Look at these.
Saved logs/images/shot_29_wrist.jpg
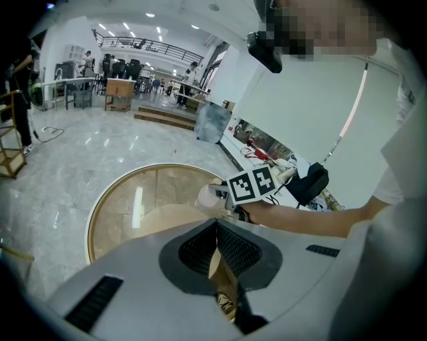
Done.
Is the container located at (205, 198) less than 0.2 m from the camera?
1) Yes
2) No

2

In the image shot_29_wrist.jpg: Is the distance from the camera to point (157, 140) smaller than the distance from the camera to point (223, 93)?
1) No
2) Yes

2

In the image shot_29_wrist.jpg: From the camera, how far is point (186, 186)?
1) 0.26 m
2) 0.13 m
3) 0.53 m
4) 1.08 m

3

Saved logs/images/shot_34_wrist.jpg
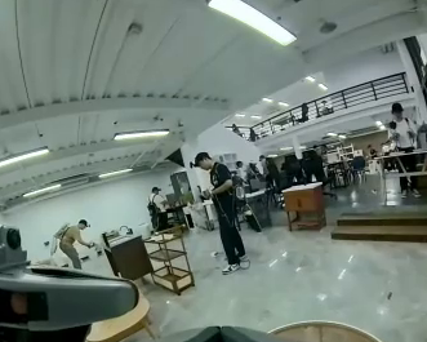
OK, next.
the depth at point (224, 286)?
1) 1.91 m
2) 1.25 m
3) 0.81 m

1

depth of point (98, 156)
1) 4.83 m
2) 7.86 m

1

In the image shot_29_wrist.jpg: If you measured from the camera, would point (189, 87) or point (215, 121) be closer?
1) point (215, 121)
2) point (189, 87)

1

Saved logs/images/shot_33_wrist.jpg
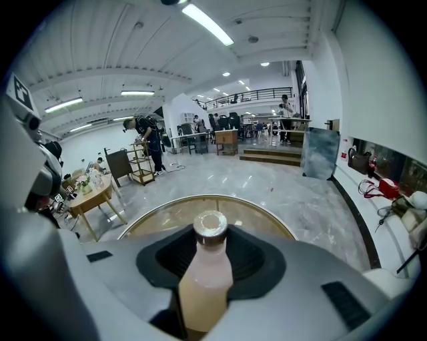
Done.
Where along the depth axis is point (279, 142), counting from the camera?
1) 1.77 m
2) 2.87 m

2

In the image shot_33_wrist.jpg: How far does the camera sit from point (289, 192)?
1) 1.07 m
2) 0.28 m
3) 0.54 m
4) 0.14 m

1

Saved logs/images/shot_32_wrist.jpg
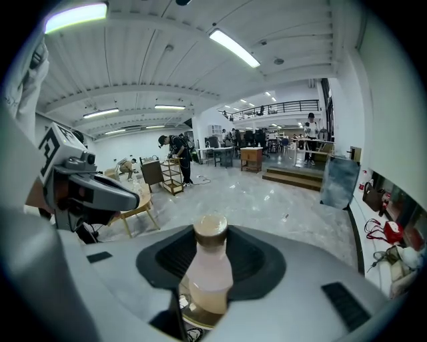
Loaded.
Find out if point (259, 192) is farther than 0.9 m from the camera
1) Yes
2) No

1

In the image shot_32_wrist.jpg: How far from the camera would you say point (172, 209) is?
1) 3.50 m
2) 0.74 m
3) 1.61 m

3

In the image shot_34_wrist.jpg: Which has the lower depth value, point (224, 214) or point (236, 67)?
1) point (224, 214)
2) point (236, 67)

1

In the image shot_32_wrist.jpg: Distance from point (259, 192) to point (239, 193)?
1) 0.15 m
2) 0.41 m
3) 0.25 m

2

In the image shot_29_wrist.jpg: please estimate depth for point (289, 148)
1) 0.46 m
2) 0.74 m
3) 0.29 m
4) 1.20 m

4

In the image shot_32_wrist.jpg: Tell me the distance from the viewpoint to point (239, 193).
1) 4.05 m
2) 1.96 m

2

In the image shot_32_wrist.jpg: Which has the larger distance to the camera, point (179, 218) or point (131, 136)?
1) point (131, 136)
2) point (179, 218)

1

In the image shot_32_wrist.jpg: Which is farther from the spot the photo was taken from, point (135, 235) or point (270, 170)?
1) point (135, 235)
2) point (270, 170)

2

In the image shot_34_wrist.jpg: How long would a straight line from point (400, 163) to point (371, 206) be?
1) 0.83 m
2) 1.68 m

1

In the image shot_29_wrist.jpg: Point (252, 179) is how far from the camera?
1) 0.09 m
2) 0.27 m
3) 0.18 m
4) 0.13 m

3

